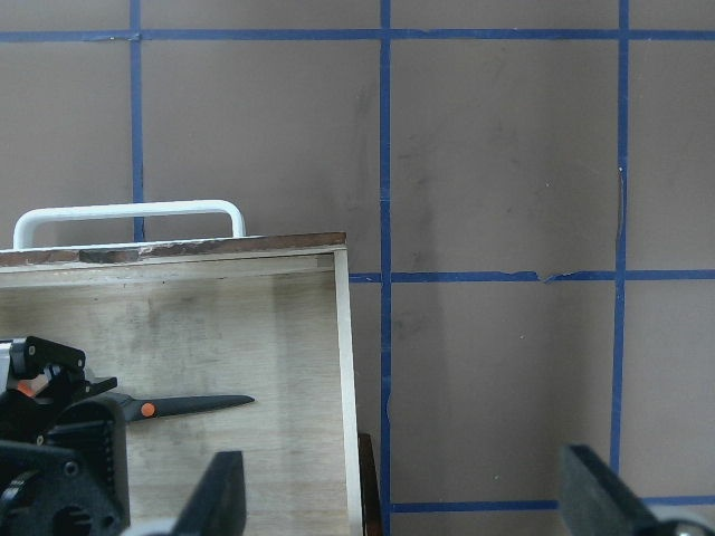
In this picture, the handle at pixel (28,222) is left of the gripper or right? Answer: left
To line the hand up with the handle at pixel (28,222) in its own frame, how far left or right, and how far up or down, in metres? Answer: 0.252 metres to the left, then 0.069 metres up
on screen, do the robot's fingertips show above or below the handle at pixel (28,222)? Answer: below
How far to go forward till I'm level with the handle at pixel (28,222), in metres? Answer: about 0.217 metres
